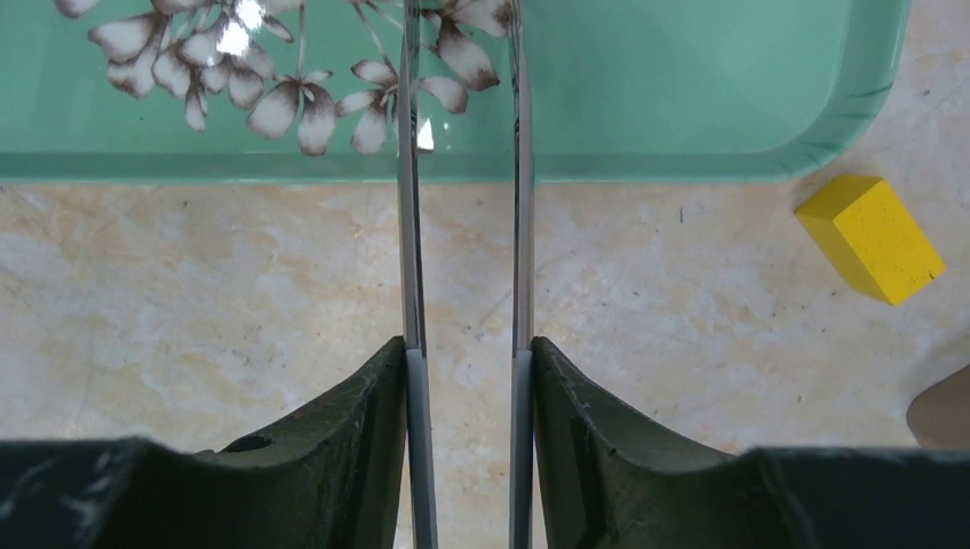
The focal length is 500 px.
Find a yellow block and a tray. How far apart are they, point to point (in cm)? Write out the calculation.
Yellow block: pixel (857, 220), depth ≈ 19.3 cm
Tray: pixel (163, 90), depth ≈ 19.8 cm
Offset in the image plane ≈ 28.3 cm
Depth offset = 19.8 − 19.3 = 0.5 cm
Distance = √(offset in the image plane² + depth offset²) = √(28.3² + 0.5²) = 28.3 cm
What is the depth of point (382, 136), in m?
0.204
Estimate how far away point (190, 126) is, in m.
0.202
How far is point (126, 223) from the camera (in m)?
0.216
